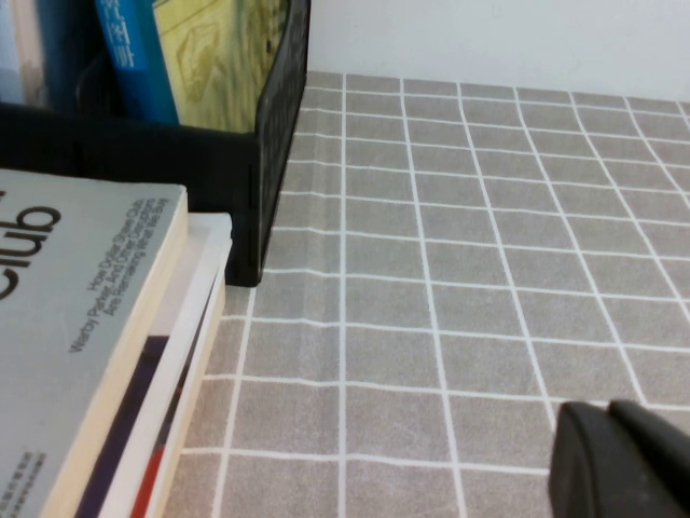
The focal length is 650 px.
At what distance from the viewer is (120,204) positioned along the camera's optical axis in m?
0.287

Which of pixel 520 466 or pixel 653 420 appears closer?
pixel 653 420

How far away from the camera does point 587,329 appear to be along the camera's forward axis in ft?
1.218

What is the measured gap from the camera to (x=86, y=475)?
0.208m

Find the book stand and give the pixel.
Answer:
(275, 130)

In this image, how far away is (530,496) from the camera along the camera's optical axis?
0.286 metres

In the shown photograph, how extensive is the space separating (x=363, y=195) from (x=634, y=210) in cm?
19.6

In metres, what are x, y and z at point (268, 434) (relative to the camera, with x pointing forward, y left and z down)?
(0.291, 0.033, 0.072)

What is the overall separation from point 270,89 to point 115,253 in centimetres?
12.0

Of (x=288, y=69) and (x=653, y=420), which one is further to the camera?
(x=288, y=69)

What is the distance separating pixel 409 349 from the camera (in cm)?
34.2

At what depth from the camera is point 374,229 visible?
0.417 metres

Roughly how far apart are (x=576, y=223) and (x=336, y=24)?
0.874 feet

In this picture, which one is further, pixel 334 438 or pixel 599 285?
pixel 599 285

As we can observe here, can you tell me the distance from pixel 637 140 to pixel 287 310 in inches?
14.44

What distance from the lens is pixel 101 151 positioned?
308mm

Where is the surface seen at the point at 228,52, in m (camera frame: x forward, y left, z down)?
(0.384, 0.067, -0.129)

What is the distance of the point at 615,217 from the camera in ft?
1.515
